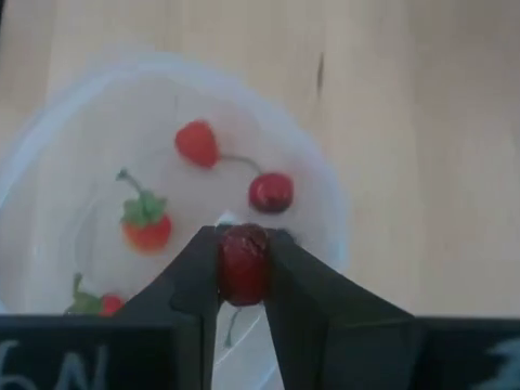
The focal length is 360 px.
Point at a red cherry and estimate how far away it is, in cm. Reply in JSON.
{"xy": [244, 245], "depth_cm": 10.0}
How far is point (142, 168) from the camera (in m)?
0.22
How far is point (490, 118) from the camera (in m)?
0.20
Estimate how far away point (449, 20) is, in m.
0.21
